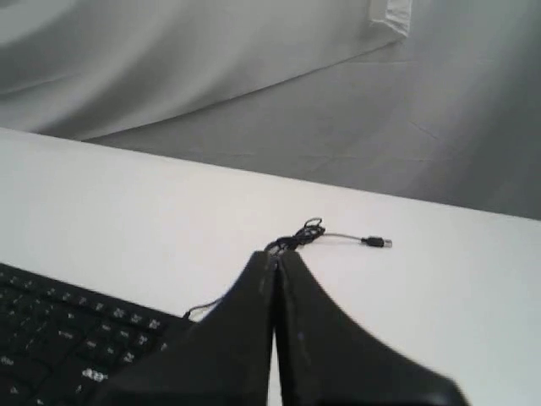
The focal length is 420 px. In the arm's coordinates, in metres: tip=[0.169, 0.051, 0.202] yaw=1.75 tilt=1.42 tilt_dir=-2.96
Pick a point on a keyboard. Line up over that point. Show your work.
Keyboard: pixel (68, 336)
Going straight down, the gripper lands: below the image
Offset right in the image ≈ -0.170 m
Offset up in the image ≈ 0.175 m
Image right, in the arm's axes = (cos(yaw), sin(yaw)) = (cos(1.75), sin(1.75)) = (-0.178, 0.984)
Image up, in the arm's axes = (-sin(yaw), cos(yaw)) = (-0.984, -0.178)
Move = offset right × image right + offset up × image up = -0.170 × (-0.178, 0.984) + 0.175 × (-0.984, -0.178) = (-0.142, -0.198) m
Goal = tip + move = (0.169, 0.051) + (-0.142, -0.198) = (0.027, -0.147) m
Length of the move = √((-0.142)² + (-0.198)²) = 0.244 m
Already lined up (within 0.02 m)? 0.244 ≥ 0.02, so no
